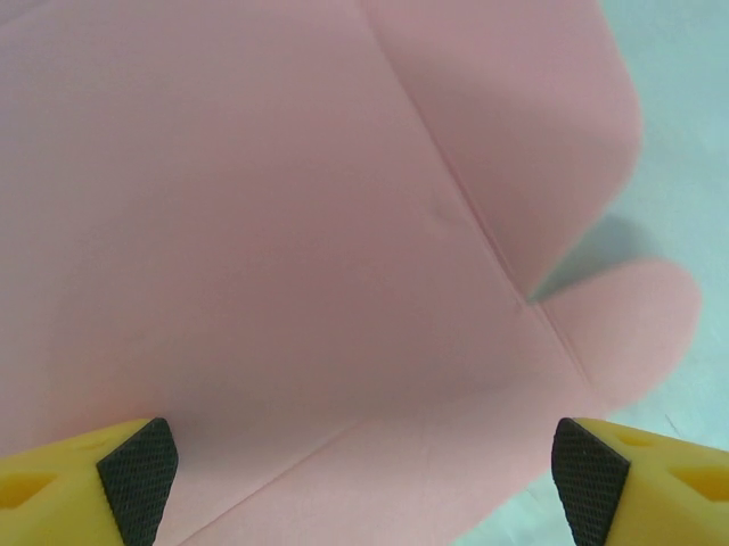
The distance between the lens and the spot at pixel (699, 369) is 12 centimetres.
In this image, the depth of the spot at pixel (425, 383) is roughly 11 centimetres.
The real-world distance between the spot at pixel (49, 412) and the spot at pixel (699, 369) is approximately 16 centimetres.
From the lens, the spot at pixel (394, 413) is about 11 centimetres away.
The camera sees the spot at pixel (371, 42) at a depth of 9 centimetres.
